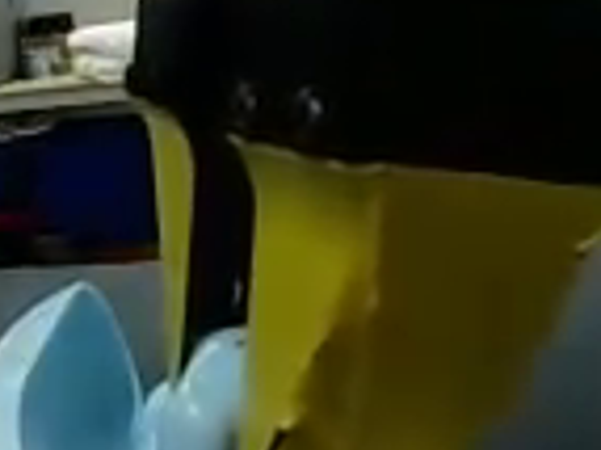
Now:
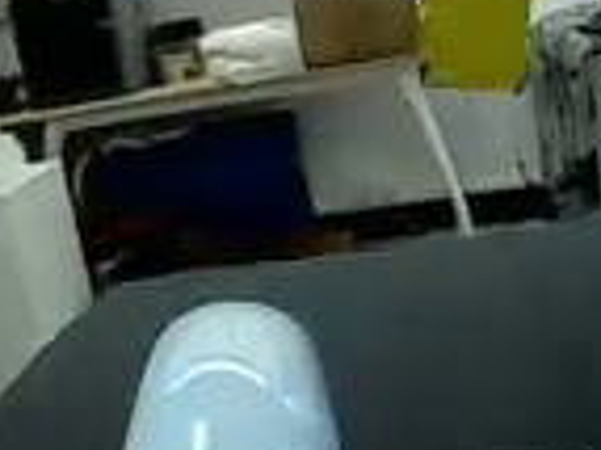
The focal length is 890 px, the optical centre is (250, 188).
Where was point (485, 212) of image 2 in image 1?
hidden
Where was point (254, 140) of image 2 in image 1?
[110, 142]
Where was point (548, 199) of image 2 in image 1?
hidden
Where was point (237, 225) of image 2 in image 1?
[85, 226]
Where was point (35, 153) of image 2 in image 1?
out of view
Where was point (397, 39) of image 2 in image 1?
hidden
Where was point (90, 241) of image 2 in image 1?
out of view
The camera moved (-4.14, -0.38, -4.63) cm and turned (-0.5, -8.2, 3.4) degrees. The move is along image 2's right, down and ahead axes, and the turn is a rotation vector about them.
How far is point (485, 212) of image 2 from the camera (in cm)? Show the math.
Match in image 1: hidden, so can't triangulate
Depth ~ 324.1 cm
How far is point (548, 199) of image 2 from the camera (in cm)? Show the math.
Match in image 1: hidden, so can't triangulate
Depth ~ 313.9 cm
